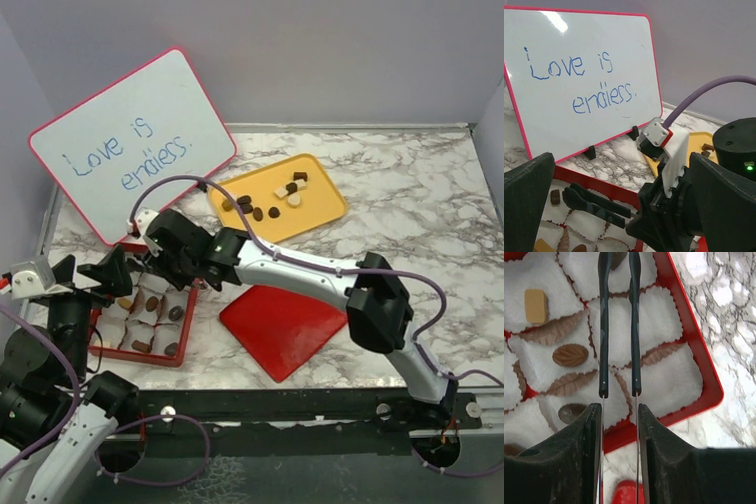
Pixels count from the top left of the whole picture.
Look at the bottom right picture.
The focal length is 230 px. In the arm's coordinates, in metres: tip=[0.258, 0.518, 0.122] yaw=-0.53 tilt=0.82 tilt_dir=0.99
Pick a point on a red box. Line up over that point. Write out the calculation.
Red box: at (697, 373)
Where the gripper would land: (619, 393)
Gap right in the image: about 0.081 m
Gap up in the image: about 0.020 m
Image right, in the arm's axes = (cos(yaw), sin(yaw)) = (cos(-0.53), sin(-0.53)) = (0.863, -0.506)
Image up, in the arm's axes = (-sin(yaw), cos(yaw)) = (0.506, 0.863)
Move = gap right * image right + gap up * image up = 0.081 * (0.863, -0.506) + 0.020 * (0.506, 0.863) = (0.080, -0.024) m
Goal = tip + move = (0.258, 0.518) + (0.080, -0.024) = (0.338, 0.494) m
Length of the move = sqrt(0.080^2 + (-0.024)^2) = 0.084 m
Lined up before moving (within 0.02 m)? 0.084 >= 0.02, so no
